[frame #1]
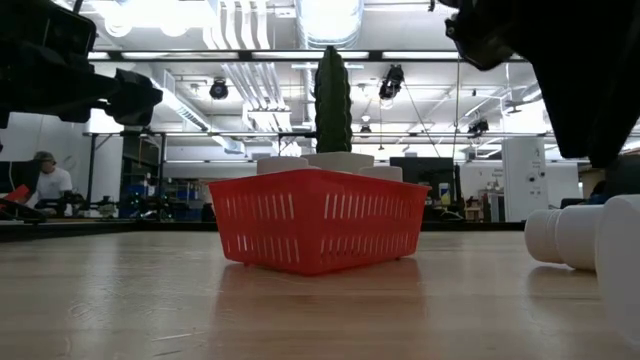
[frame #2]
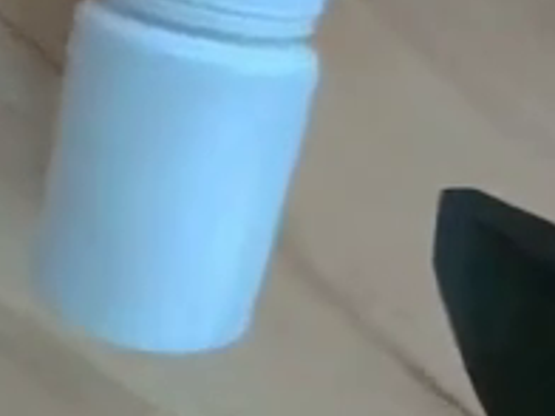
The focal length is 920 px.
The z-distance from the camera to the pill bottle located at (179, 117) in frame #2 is 13.5 cm.
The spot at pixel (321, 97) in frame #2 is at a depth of 17.6 cm.
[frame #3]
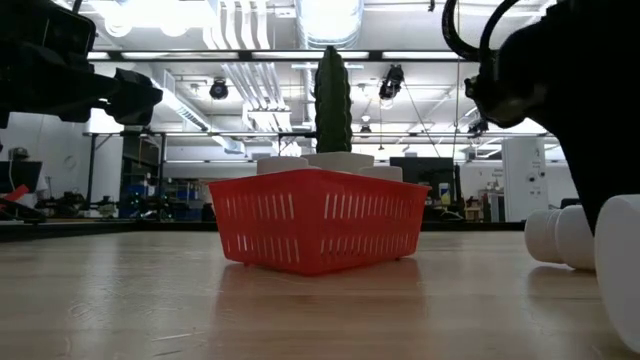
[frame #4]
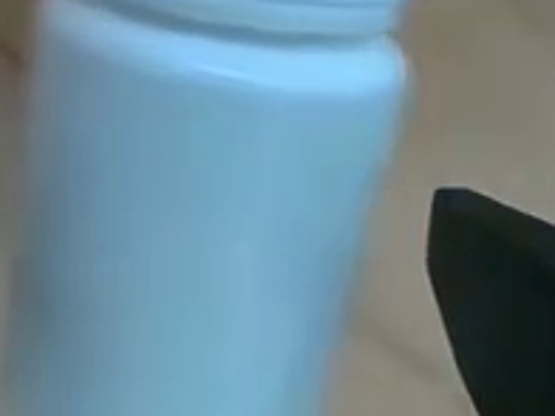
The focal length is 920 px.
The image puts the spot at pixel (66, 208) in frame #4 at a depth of 9.4 cm.
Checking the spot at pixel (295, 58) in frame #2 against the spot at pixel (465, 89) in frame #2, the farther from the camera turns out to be the spot at pixel (465, 89) in frame #2.
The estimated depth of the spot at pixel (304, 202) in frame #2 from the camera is 18.4 cm.
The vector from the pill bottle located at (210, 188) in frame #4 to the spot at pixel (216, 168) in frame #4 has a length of 0.2 cm.
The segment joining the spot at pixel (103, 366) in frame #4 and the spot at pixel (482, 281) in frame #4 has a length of 4.0 cm.
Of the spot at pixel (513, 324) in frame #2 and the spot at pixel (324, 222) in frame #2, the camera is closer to the spot at pixel (513, 324) in frame #2.
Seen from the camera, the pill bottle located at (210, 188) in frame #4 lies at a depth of 8.9 cm.
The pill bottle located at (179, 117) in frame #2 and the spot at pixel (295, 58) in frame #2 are 2.0 cm apart.
